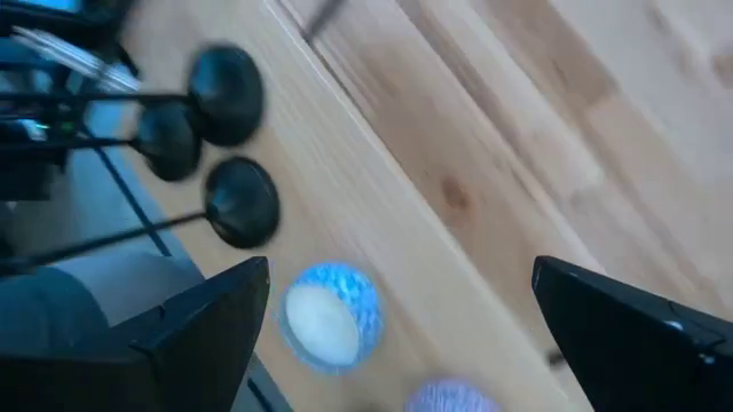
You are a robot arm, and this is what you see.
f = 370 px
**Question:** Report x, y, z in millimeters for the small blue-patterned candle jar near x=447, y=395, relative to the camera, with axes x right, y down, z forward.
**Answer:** (41, 105, 203)

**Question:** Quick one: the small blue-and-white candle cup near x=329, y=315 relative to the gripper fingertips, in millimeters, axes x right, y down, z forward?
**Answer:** (-36, 45, 106)

